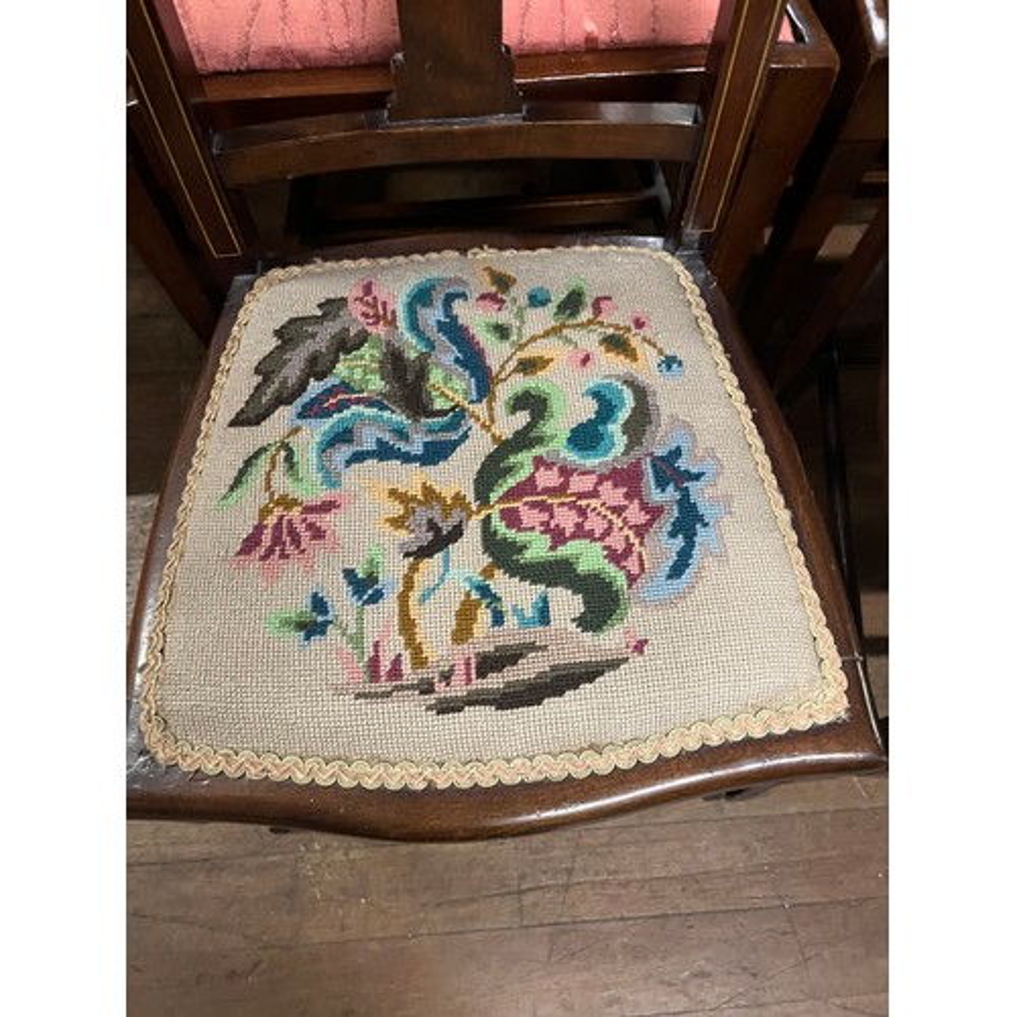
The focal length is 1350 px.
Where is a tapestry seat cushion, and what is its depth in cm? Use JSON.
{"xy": [476, 535], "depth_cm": 89.4}
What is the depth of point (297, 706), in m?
0.853
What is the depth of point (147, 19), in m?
0.842
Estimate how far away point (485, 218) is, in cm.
125.2
